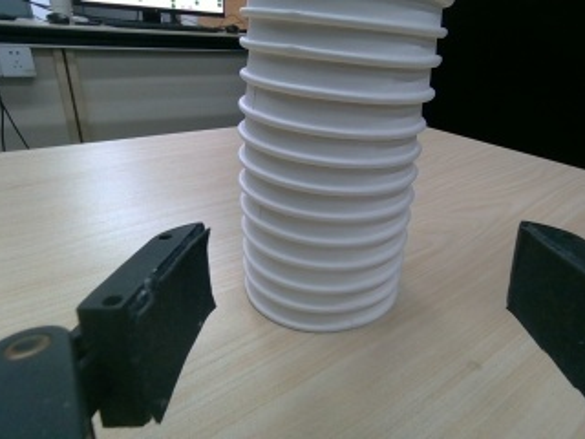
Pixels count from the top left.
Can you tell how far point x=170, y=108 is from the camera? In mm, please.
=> It's 1575 mm away.
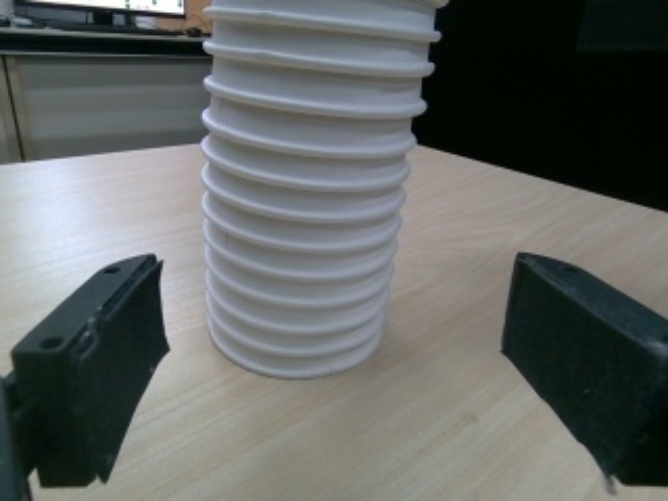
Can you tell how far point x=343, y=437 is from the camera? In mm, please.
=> It's 167 mm away.
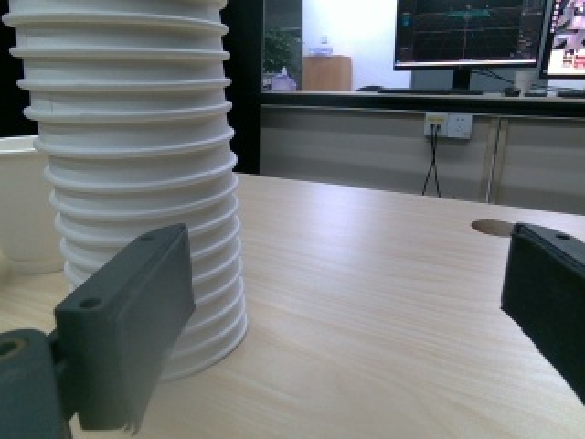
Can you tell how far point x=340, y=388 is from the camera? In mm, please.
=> It's 184 mm away.
